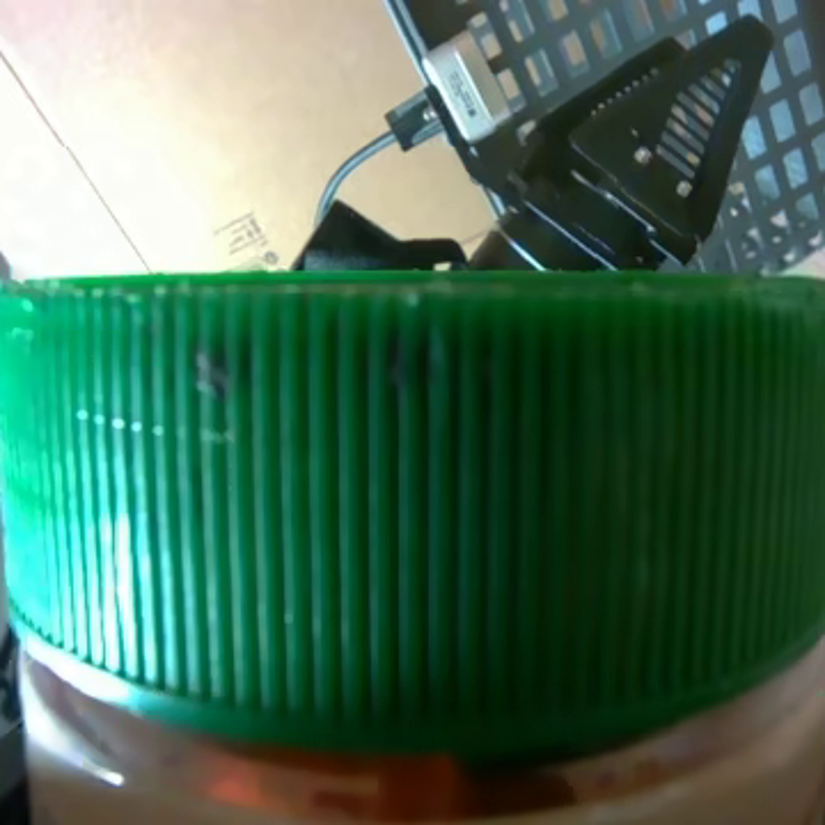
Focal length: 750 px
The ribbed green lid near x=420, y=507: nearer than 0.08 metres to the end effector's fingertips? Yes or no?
Yes.
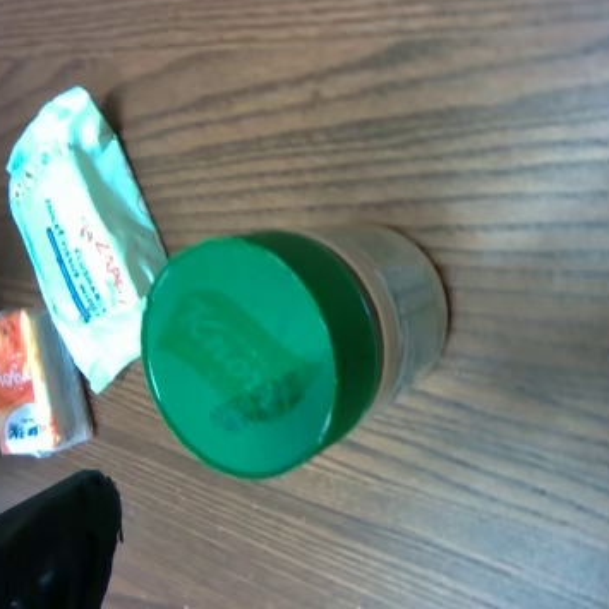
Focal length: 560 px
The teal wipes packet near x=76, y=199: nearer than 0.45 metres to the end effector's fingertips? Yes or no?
Yes.
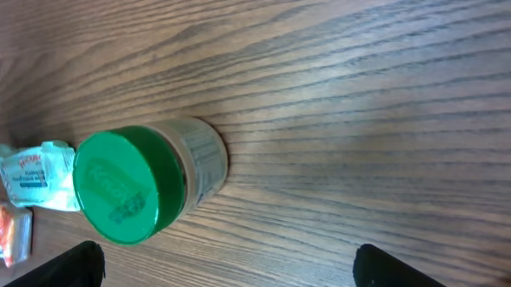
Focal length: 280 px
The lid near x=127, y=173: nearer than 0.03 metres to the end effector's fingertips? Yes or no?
No.
